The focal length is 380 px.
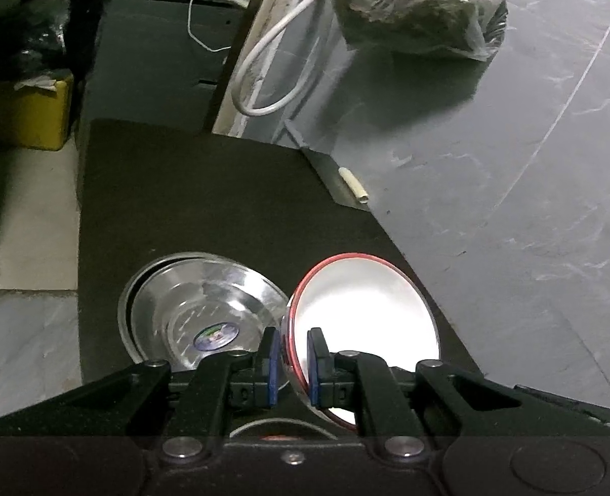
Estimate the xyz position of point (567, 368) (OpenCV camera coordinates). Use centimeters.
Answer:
(33.1, 15.1, 37.5)

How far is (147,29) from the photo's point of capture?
947 millimetres

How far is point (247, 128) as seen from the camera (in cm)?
95.3

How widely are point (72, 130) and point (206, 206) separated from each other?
1.601 meters

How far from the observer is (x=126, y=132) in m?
0.534

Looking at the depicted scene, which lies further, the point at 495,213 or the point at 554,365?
the point at 495,213

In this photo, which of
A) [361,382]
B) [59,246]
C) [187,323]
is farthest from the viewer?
[59,246]

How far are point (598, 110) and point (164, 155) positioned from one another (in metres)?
0.608

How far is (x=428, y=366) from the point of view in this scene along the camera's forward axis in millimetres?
97

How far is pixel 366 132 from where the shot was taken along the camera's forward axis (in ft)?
2.288

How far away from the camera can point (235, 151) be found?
632 millimetres

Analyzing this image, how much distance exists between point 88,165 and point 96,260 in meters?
0.173

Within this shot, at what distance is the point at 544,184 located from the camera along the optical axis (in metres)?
0.415

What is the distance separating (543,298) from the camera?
41.5 centimetres

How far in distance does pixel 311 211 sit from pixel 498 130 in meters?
0.312

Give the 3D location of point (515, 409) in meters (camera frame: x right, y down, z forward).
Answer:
(0.045, 0.034, 0.067)

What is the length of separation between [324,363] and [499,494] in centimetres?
7.7

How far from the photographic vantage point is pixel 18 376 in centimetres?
79.1

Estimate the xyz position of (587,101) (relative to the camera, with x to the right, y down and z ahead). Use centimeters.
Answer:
(35.7, -18.3, 35.1)

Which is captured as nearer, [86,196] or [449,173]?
[86,196]

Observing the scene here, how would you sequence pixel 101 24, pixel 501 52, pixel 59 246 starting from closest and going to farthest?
pixel 501 52 → pixel 101 24 → pixel 59 246

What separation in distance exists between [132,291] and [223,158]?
346 millimetres

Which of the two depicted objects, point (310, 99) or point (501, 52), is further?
point (310, 99)
